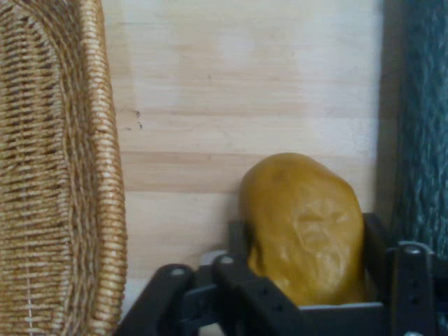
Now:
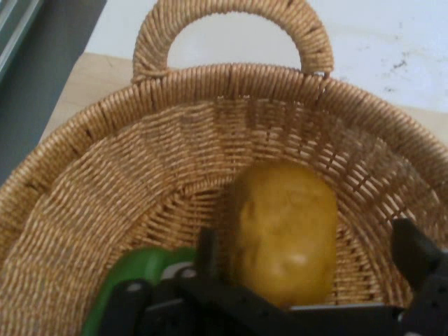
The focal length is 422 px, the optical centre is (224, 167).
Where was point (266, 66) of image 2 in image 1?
out of view
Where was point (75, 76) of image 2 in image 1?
out of view
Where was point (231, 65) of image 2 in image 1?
out of view
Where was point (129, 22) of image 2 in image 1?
out of view
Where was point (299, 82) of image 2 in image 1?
out of view
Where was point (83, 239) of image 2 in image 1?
out of view
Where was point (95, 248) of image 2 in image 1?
out of view
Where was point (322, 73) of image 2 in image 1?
out of view
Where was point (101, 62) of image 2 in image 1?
out of view
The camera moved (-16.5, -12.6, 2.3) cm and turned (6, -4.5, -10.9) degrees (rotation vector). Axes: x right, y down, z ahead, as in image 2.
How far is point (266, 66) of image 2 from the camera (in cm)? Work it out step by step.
Match in image 1: out of view, so can't triangulate
Estimated depth ≈ 23.4 cm
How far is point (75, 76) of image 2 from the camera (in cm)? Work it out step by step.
Match in image 1: out of view, so can't triangulate
Estimated depth ≈ 32.7 cm
